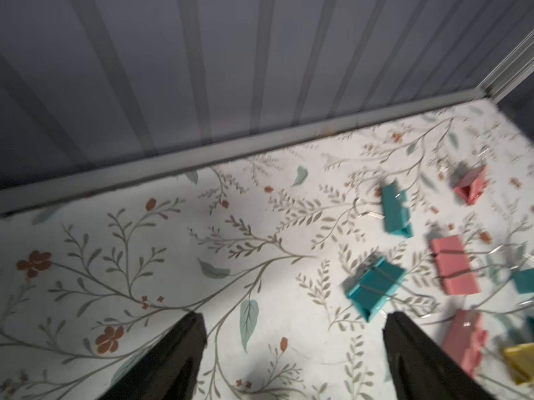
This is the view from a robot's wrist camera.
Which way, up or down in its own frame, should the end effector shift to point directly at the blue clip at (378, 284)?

down

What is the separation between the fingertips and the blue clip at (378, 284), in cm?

12.4 cm

